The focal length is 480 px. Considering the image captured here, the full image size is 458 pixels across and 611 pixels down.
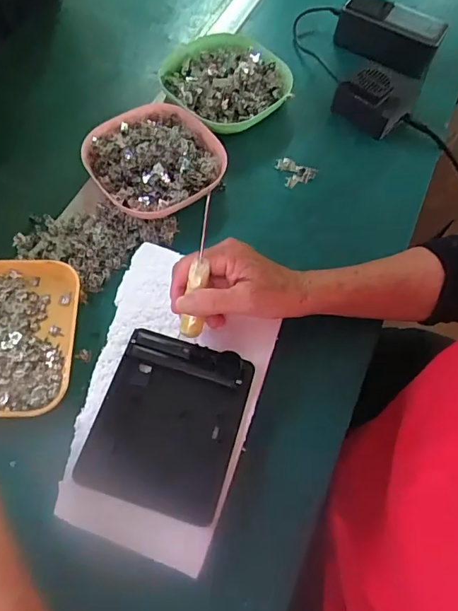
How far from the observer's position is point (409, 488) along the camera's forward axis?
0.351m

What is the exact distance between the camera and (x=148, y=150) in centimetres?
48.8

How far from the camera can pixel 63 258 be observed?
45.6cm

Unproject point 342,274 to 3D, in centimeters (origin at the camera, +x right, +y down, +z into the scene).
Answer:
(9.8, -2.8, 41.8)

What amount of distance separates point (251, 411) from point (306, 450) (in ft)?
0.224

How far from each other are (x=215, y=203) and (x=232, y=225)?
0.033m

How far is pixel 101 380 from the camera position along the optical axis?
1.314 ft

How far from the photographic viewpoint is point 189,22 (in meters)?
0.654

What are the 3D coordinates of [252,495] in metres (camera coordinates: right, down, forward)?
(0.020, 0.160, 0.408)

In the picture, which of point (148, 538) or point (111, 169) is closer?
point (148, 538)

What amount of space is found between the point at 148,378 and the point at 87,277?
0.120 meters

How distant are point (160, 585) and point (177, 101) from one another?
1.567 feet

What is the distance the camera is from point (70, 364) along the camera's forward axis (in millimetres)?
418

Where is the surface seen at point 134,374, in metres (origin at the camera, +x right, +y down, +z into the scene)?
(-0.079, 0.058, 0.401)

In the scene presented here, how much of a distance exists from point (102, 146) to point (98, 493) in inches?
13.83

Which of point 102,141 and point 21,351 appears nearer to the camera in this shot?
point 21,351

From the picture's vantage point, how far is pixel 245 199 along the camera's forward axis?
512mm

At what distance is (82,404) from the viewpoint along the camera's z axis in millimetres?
399

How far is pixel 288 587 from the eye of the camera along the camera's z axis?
36.7cm

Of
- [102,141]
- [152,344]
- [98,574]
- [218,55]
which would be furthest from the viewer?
[218,55]

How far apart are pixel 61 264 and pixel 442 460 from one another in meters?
0.353

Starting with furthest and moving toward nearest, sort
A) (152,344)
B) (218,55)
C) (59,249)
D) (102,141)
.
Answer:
(218,55) → (102,141) → (59,249) → (152,344)
